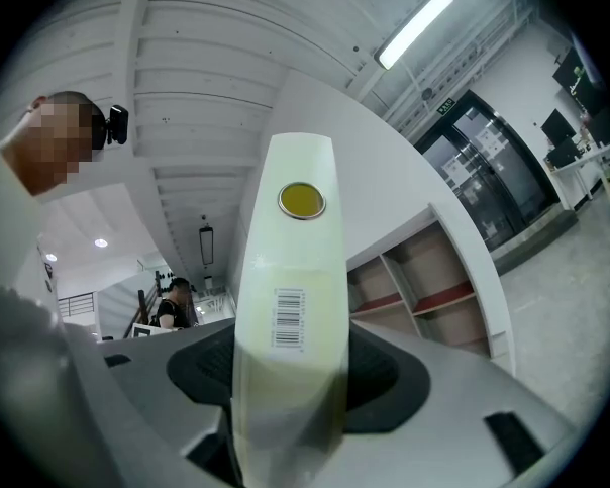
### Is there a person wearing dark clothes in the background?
Yes, on the left side.

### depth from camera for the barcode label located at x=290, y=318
0.074m

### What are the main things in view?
A pale box, gripper, shelves, glass doors, monitors, two people, ceiling lights

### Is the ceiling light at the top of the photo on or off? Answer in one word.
On

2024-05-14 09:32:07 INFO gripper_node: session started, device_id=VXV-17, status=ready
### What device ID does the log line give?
VXV-17

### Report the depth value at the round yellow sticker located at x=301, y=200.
0.100m

